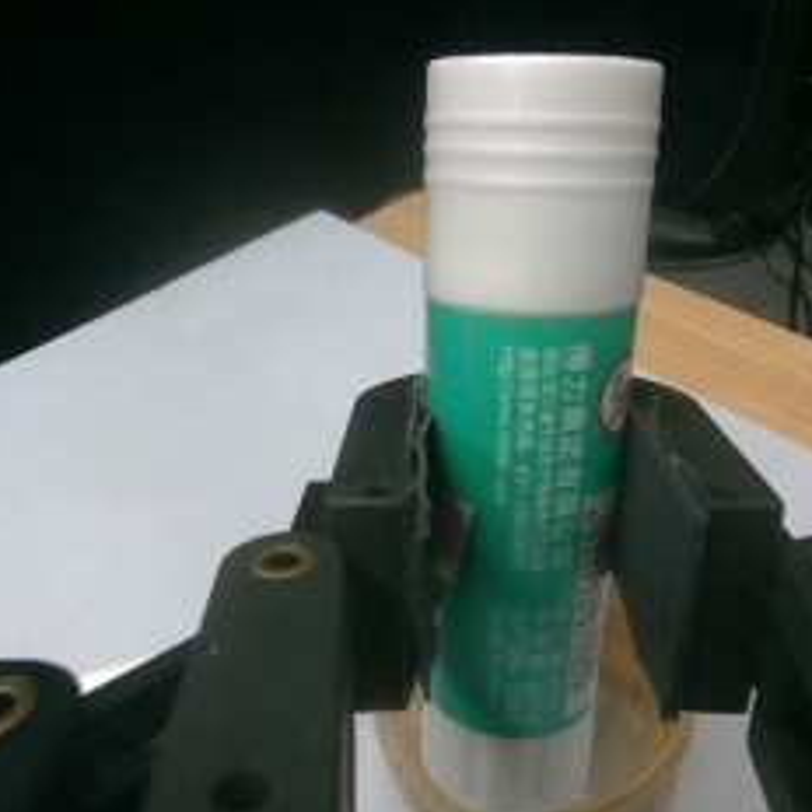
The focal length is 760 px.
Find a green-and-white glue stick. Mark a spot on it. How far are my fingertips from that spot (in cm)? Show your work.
Where the fingertips would meet: at (503, 446), depth ≈ 11.2 cm
Green-and-white glue stick: at (544, 120), depth ≈ 7.9 cm
Ahead = object depth − fingertip depth = 7.9 − 11.2 = -3.3 cm
Right of the fingertips ≈ 0.2 cm
Down from the fingertips ≈ -3.6 cm
Distance = √(ahead² + right² + down²) = √((-3.3)² + 0.2² + (-3.6)²) = 4.9 cm
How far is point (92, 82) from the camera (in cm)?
75.7
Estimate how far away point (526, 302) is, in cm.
8.5
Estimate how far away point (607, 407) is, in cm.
9.1
